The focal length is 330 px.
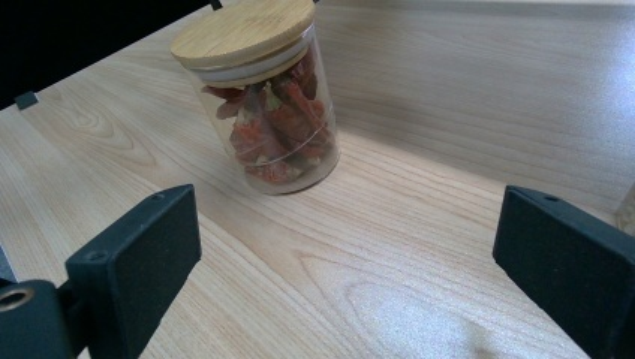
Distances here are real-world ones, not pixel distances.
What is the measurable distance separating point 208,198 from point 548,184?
6.64 inches

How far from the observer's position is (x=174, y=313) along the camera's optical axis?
0.138m

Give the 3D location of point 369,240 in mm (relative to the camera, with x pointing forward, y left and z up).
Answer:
(142, -23, -27)

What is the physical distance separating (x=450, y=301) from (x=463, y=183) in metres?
0.059

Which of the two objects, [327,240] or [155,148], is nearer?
[327,240]

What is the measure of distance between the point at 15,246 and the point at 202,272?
140mm

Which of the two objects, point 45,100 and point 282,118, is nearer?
point 282,118

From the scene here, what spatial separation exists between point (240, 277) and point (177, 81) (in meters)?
0.245

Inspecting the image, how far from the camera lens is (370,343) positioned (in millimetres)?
113

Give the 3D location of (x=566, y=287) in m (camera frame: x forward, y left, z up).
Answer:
(0.066, -0.051, -0.022)

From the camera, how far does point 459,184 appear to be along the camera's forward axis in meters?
0.153

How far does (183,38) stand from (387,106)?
12.3 cm

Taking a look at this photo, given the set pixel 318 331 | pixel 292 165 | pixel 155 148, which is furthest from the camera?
pixel 155 148

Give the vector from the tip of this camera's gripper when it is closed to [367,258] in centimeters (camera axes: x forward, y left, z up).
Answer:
(2.4, -1.2, -2.6)

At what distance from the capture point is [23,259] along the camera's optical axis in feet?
0.616

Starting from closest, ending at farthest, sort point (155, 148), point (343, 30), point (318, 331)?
point (318, 331), point (155, 148), point (343, 30)

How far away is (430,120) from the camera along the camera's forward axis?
0.189 meters

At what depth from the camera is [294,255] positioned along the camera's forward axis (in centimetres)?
14.6

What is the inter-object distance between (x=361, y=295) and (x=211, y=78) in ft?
0.342

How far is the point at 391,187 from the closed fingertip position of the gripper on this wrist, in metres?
0.055

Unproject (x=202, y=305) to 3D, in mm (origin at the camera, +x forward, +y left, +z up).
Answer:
(138, 48, -54)

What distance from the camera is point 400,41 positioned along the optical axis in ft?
0.884

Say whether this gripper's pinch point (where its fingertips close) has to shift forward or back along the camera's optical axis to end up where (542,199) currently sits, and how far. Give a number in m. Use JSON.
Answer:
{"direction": "back", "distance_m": 0.038}

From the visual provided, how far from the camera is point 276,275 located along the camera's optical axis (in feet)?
0.460

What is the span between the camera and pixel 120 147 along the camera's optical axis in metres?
0.251

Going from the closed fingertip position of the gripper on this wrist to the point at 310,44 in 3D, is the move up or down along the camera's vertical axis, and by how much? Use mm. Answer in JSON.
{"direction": "up", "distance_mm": 65}

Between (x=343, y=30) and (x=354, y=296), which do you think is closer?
(x=354, y=296)
